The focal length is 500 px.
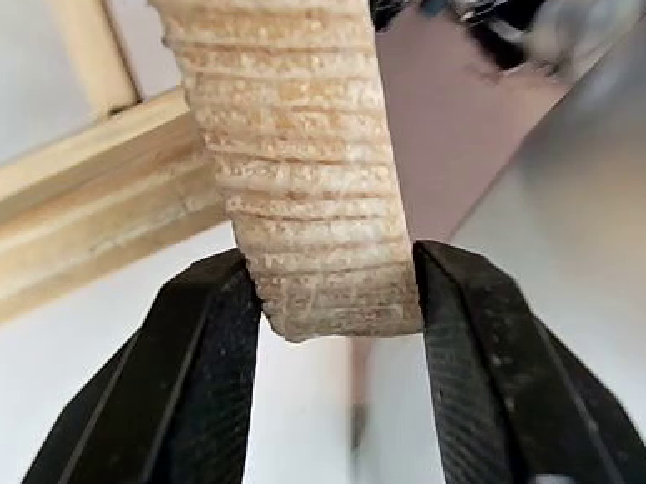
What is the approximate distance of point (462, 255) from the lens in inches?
3.32

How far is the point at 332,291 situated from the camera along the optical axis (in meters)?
0.09

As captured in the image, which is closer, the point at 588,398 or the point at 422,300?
the point at 588,398

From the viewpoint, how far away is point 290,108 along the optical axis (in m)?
0.08

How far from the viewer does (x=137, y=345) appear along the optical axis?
0.07 m

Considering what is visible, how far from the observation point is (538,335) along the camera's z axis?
6.6 centimetres

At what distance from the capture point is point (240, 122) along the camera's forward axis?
3.03 inches

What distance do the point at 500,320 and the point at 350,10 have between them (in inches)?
1.91

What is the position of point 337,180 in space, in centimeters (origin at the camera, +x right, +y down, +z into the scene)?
(0.2, -1.0, 8.2)

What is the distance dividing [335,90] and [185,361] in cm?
4.4

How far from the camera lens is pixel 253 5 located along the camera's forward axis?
70 millimetres

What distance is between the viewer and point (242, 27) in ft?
0.23

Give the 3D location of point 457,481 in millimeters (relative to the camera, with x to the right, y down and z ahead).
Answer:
(19, 34, 73)

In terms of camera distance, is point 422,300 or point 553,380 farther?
point 422,300

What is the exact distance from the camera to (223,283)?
7.8 centimetres

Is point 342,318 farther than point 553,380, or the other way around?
point 342,318

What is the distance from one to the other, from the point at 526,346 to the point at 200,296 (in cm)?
4.5

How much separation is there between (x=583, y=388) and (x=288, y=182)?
0.164 feet

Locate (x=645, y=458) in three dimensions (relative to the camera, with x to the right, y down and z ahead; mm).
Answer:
(36, 24, 58)

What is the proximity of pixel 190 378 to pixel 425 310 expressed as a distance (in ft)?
0.15

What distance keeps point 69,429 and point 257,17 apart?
0.06 meters
